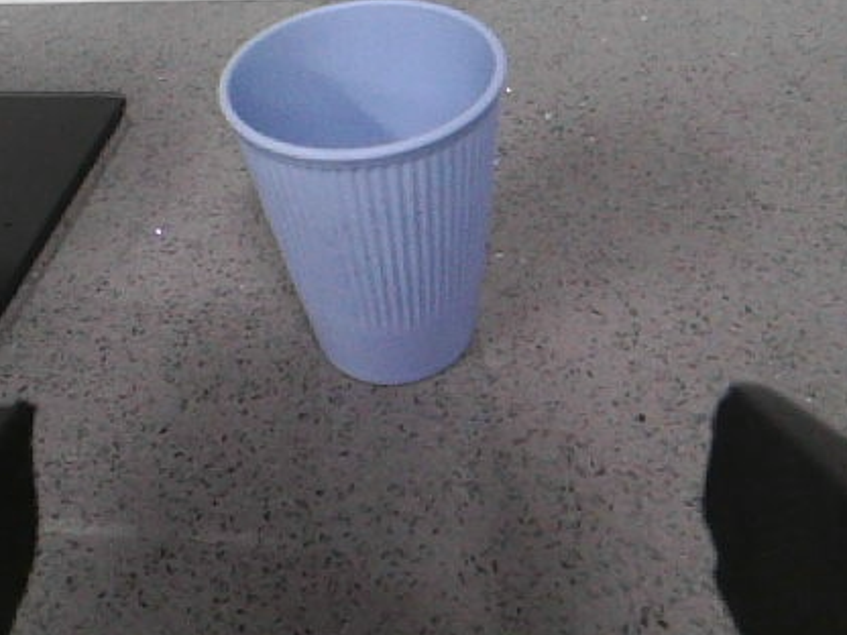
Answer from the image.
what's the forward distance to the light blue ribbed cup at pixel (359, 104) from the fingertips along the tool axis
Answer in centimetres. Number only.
21.6

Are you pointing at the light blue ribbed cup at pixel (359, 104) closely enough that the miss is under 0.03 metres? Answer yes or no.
yes

